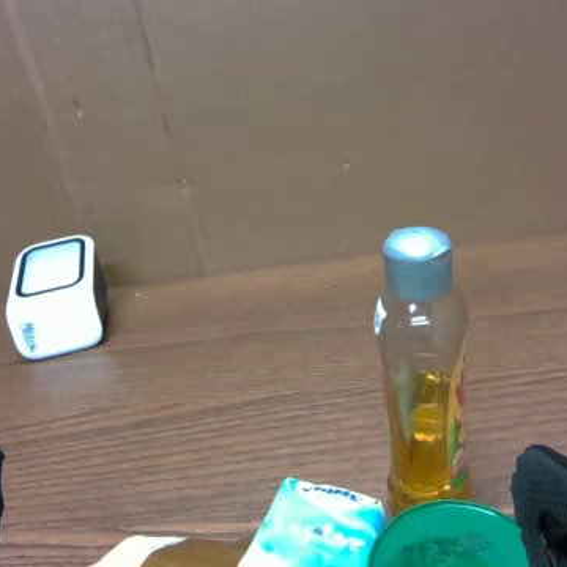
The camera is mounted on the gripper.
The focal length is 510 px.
From the fingertips, the distance to the tissue pack at x=312, y=528 comes to 15.2 cm.
In the pointing direction, the distance still to close between the jaws and the jar at x=448, y=534 is 6.2 cm.
The left/right displacement of the jar at x=448, y=534 relative to the tool tip is 6.6 cm to the right.
